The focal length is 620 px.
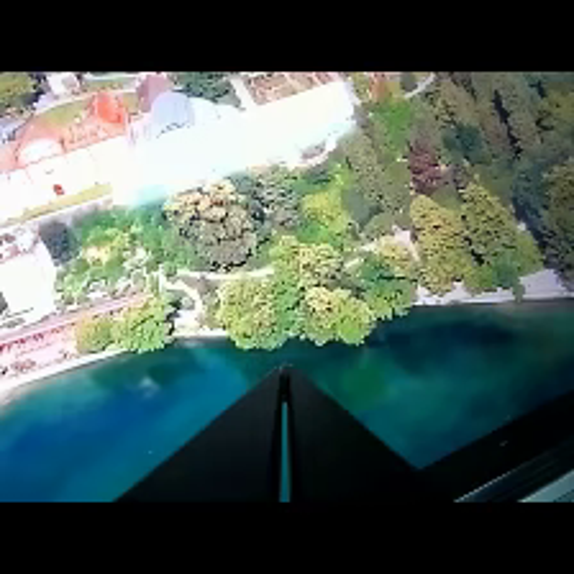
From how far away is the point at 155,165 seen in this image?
478mm

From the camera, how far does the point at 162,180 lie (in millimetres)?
477

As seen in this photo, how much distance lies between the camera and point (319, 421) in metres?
0.140

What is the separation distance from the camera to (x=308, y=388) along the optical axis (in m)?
0.155

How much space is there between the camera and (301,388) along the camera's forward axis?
0.156 m
